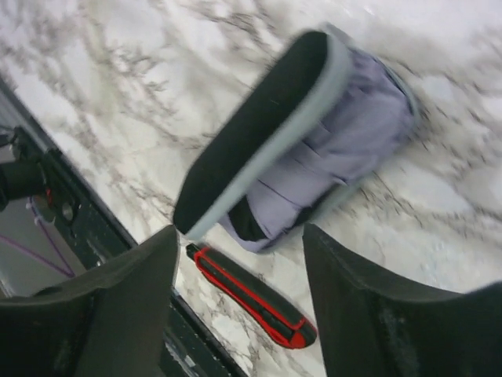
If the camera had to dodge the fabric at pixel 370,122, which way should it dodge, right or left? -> left
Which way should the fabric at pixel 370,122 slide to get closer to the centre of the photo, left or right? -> left
